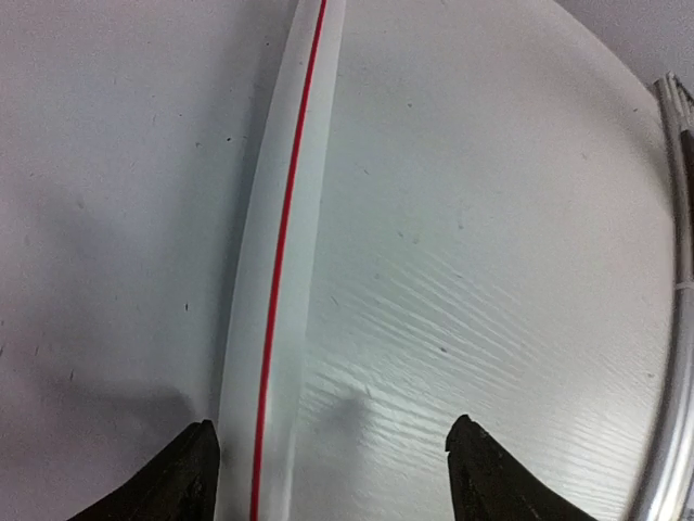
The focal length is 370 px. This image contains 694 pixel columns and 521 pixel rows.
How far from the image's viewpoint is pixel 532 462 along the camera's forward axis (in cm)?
14.0

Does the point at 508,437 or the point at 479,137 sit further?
the point at 479,137

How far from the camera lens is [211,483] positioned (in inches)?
3.63

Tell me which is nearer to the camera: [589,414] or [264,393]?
[264,393]

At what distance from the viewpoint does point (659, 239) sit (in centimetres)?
21.6

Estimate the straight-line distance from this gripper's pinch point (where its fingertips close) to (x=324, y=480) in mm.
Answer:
41

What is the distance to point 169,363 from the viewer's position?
4.64 inches

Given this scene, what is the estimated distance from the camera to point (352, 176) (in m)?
0.156

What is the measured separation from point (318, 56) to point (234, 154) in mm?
73

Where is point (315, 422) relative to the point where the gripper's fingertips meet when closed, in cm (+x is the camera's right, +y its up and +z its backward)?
(-0.9, -1.0, -3.1)

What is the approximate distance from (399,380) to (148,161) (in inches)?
5.30

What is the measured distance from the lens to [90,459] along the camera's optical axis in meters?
0.099

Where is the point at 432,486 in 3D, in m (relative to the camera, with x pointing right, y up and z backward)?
(0.039, -0.095, -0.127)

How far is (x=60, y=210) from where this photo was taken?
0.121 m

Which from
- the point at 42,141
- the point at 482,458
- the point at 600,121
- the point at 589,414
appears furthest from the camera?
the point at 600,121

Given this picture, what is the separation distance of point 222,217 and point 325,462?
3.95 inches

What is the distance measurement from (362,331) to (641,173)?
28.0 centimetres

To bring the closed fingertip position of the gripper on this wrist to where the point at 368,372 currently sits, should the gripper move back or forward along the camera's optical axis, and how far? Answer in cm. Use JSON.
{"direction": "forward", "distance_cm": 4.1}

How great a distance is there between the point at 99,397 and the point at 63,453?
0.029 meters

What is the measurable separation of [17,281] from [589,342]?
27.5cm

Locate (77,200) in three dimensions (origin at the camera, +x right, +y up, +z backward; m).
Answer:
(-0.106, 0.022, -0.124)

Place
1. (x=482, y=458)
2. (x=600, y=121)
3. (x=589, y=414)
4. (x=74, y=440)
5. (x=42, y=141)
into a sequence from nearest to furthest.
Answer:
1. (x=482, y=458)
2. (x=74, y=440)
3. (x=42, y=141)
4. (x=589, y=414)
5. (x=600, y=121)

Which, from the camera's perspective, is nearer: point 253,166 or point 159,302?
point 159,302

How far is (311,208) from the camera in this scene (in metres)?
0.147

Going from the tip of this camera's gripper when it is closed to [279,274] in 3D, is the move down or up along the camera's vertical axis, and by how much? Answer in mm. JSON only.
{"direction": "up", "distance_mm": 44}

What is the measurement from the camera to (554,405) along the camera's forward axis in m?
0.151

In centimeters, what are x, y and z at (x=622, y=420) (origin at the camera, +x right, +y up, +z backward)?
(17.2, -10.1, -16.1)
